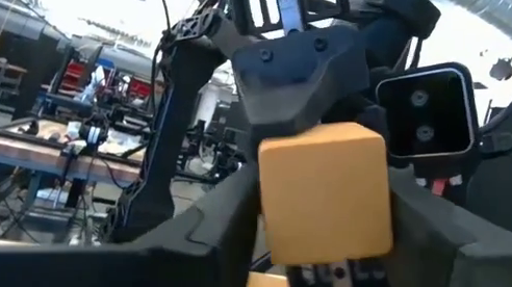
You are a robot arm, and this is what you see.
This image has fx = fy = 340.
What's the spacing between the jaw tips and the cube @ <325, 191> (centimetres)? Leave out the unit.
Answer: 2.7
